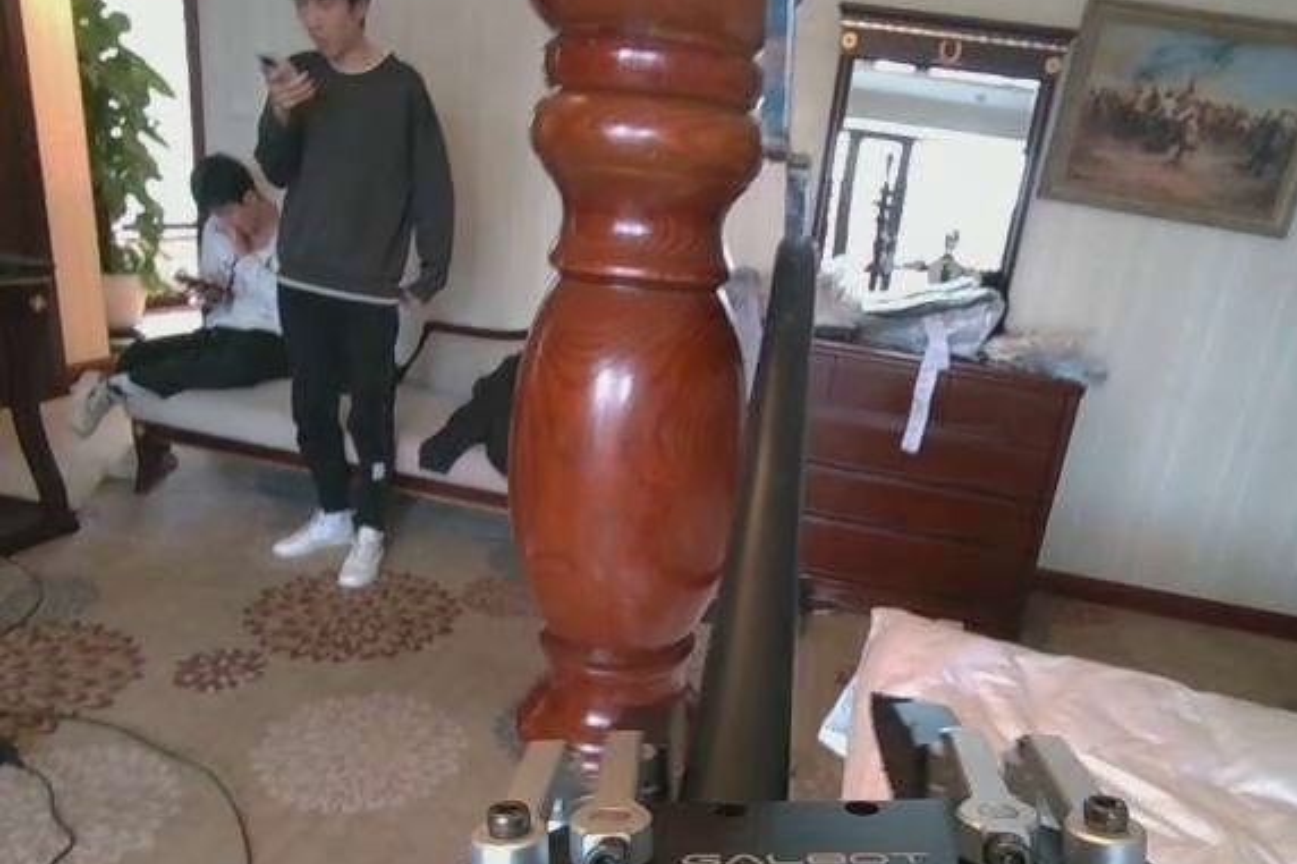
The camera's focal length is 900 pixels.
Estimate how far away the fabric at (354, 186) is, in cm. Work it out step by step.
Real size ≈ 56.7 cm
Opposite edges: (354, 73), (354, 293)
Apparent size = 293 - 73 = 220 px
Distance = focal length * real size / apparent size = 900 * 56.7 / 220 = 232.0 cm
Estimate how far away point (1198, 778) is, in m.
1.216
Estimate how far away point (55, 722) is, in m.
1.937
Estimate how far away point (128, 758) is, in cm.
186.4
